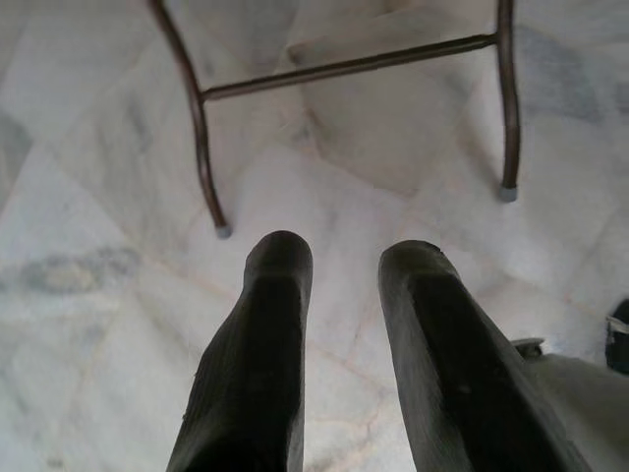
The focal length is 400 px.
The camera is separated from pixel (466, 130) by 25 in.
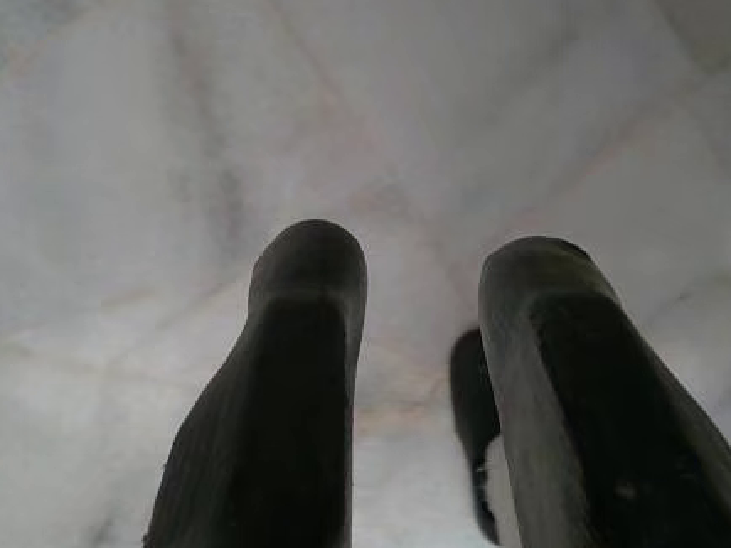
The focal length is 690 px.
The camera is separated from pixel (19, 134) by 26 in.
